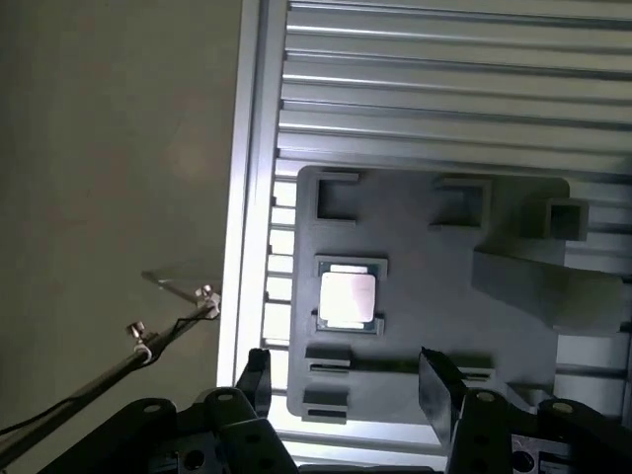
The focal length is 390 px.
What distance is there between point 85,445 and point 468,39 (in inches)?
13.74

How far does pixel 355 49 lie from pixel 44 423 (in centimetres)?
40.1

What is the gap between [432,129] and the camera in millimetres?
311

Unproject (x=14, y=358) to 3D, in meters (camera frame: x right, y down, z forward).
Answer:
(-0.977, 0.381, 1.245)

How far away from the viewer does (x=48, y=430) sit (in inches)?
12.89

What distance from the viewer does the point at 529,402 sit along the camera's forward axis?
0.29 meters

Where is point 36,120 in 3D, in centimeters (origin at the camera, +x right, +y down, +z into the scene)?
(-88.7, -38.3, 121.9)

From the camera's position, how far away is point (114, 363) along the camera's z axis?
1219 millimetres

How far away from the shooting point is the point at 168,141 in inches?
46.86

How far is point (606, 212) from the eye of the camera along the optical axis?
0.31 m

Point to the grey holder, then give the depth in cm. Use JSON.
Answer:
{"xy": [416, 258], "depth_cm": 30.8}

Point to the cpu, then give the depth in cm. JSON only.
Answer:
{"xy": [349, 297], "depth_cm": 29.9}

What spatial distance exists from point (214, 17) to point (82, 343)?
3.605ft

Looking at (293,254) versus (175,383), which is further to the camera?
(175,383)

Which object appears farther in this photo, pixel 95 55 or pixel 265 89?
pixel 95 55

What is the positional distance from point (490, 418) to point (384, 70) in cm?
28.4

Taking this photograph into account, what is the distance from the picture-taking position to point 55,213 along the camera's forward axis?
1.22 metres

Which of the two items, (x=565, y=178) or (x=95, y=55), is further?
(x=95, y=55)

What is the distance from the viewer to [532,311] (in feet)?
0.65
